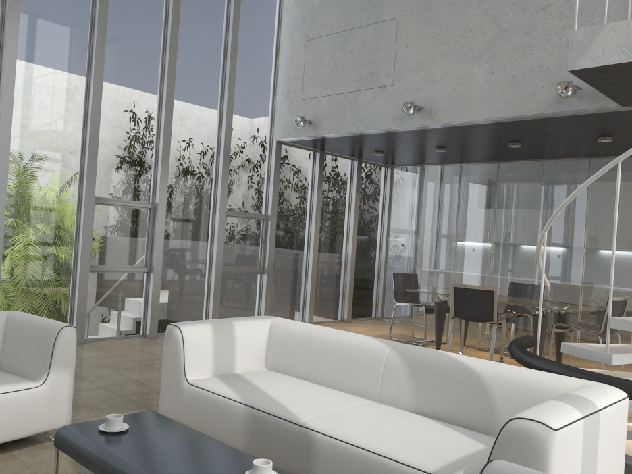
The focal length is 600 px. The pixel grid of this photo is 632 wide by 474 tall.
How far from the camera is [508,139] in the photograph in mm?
7290

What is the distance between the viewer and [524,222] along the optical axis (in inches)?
347

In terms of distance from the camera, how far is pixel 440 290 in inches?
329

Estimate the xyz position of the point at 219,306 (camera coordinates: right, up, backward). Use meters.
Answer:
(-1.28, -0.91, -7.90)

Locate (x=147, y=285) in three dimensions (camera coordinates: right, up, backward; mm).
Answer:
(-2036, -583, -7223)

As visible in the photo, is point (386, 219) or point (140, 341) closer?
point (140, 341)

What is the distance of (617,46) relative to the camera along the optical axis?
4.23 metres

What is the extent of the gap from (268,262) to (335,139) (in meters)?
1.97

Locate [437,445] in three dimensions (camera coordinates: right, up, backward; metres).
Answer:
(0.57, -0.98, -2.83)

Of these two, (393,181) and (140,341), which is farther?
(393,181)

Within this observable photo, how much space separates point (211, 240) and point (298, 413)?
16.2ft

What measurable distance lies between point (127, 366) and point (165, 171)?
2558 mm

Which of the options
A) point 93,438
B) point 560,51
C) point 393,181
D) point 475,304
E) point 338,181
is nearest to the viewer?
point 93,438

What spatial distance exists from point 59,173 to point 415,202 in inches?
227

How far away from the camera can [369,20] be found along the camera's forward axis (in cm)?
744

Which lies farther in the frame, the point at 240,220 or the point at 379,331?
the point at 379,331

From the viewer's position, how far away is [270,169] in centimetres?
855

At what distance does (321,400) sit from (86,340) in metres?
4.16

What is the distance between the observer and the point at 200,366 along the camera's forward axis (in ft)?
12.7

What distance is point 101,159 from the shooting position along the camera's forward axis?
6745 millimetres

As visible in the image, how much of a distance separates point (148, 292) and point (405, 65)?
4.08 metres

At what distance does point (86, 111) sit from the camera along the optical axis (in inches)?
258

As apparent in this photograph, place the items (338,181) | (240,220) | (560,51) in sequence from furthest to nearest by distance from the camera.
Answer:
(338,181) > (240,220) > (560,51)
